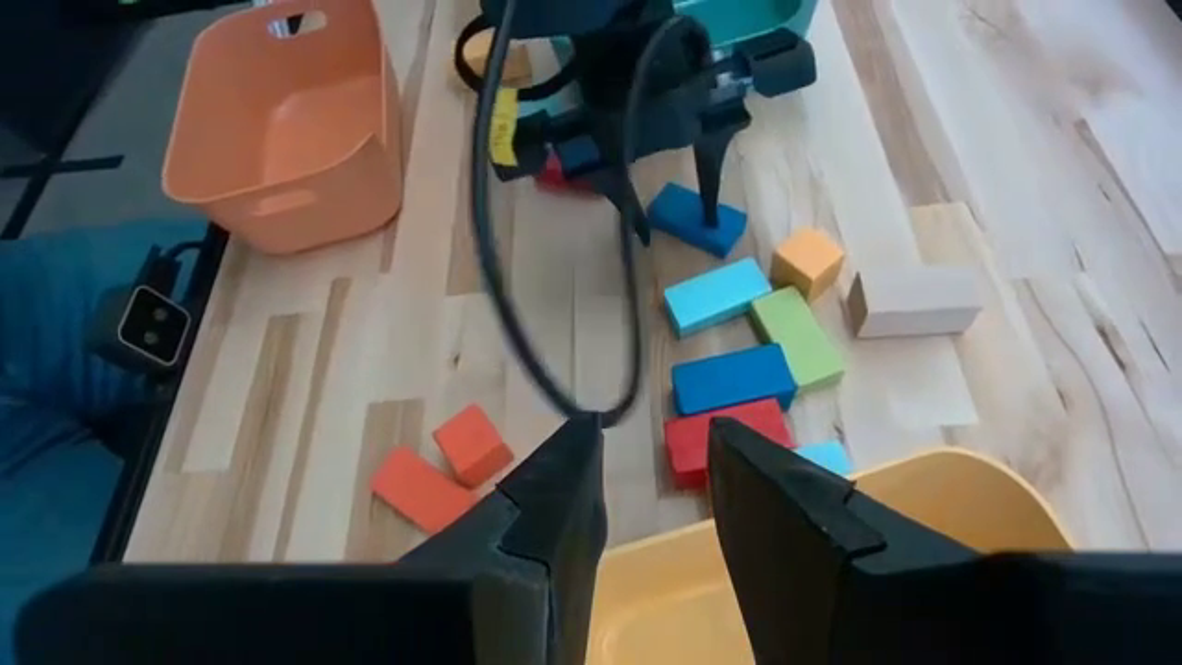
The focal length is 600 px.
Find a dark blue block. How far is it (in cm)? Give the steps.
Location: (699, 218)
Endpoints: (653, 200), (739, 238)
Span in pixels = √((739 − 653)² + (238 − 200)²) = 94 px
True span ≈ 6.2 cm
Depth = focal length × true span ÷ span in pixels = 600 × 6.2 ÷ 94 = 39.6 cm
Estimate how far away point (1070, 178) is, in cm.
37.9
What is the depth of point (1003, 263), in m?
0.36
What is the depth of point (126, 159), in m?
1.67
